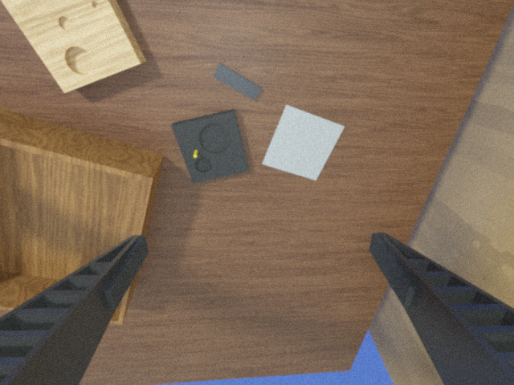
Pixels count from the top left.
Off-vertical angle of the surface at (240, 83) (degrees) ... 90
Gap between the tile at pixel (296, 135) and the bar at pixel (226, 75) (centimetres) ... 5
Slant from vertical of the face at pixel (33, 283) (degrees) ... 0
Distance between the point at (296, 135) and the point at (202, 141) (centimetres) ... 15
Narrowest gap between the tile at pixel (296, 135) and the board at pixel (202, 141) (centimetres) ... 2
